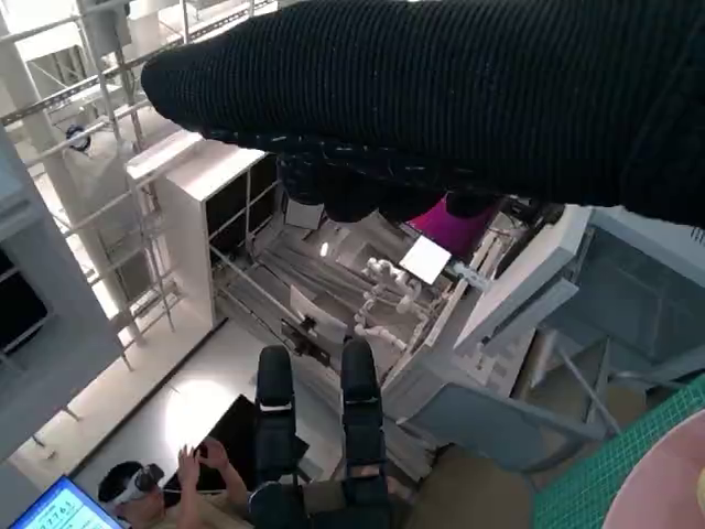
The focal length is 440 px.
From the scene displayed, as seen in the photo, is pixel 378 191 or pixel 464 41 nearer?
pixel 464 41

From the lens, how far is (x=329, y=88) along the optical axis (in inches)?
2.65

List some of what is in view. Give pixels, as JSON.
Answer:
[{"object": "person", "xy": [185, 484]}]

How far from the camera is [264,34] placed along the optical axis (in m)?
0.071

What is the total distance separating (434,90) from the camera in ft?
0.205

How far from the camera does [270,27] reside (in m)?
0.071

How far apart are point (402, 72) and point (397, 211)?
62 mm

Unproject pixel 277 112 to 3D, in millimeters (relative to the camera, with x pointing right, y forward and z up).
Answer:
(-12, 72, 25)

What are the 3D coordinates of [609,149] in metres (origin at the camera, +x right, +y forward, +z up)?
(0.033, 0.056, 0.014)

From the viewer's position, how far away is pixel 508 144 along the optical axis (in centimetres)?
6.1

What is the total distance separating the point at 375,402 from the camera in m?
0.194

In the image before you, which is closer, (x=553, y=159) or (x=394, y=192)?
(x=553, y=159)

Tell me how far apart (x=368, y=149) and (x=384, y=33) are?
1.7 cm

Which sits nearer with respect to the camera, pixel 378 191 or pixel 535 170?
pixel 535 170

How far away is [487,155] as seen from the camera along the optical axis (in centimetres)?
6.3

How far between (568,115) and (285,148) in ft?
0.148

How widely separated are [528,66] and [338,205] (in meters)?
0.063

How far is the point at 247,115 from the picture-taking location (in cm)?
7.5
